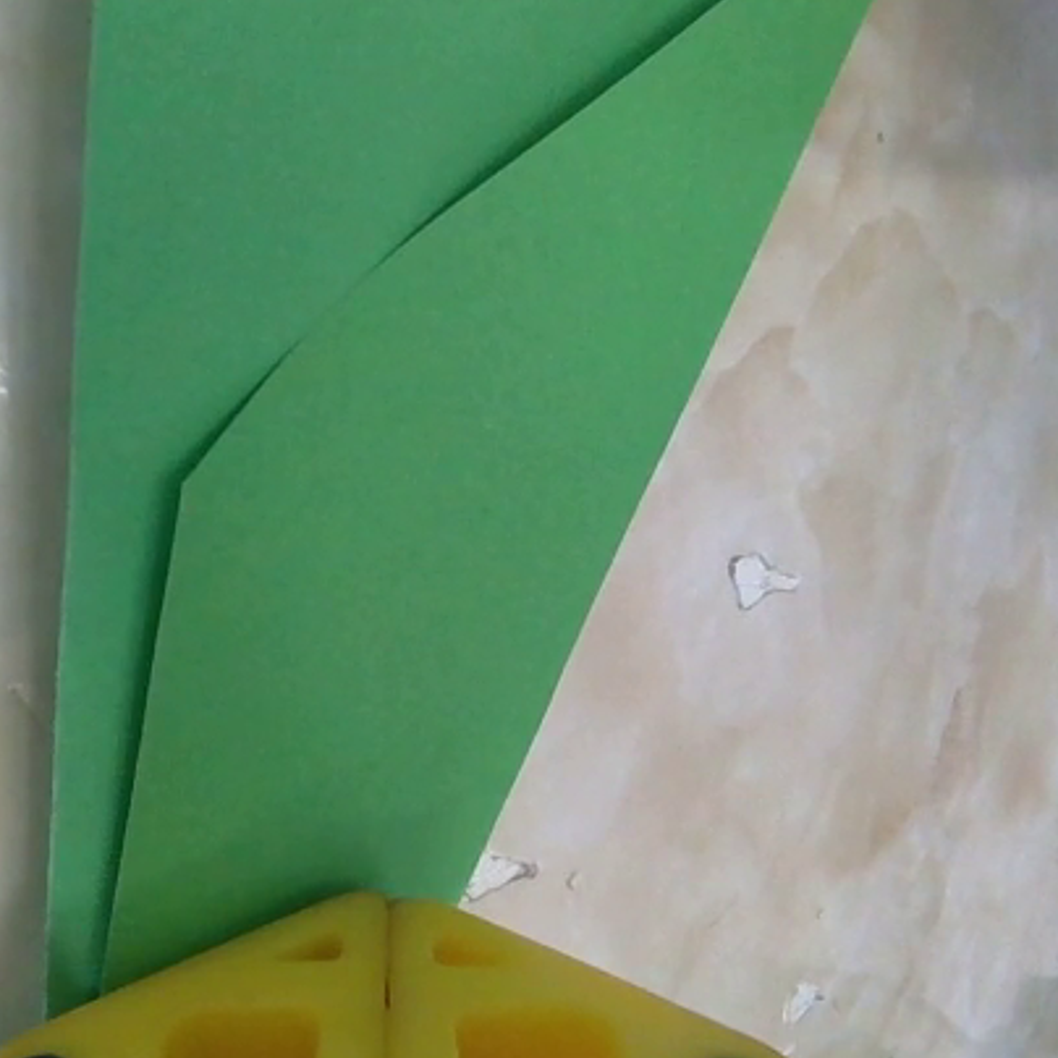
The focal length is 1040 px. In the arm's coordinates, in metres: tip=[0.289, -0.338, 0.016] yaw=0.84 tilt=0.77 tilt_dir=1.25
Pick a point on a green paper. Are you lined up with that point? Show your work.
Green paper: pixel (399, 535)
Where the gripper would land, going straight down: (367, 941)
Offset right in the image ≈ 0.000 m
Offset up in the image ≈ 0.039 m
Image right, in the arm's axes = (cos(yaw), sin(yaw)) = (cos(0.84), sin(0.84)) = (0.667, 0.745)
Image up, in the arm's axes = (-sin(yaw), cos(yaw)) = (-0.745, 0.667)
Move = offset right × image right + offset up × image up = 0.000 × (0.667, 0.745) + 0.039 × (-0.745, 0.667) = (-0.029, 0.026) m
Target = tip + move = (0.289, -0.338) + (-0.029, 0.026) = (0.260, -0.312) m
Length of the move = √((-0.029)² + 0.026²) = 0.039 m
Lined up (within 0.02 m)? 0.039 ≥ 0.02, so no
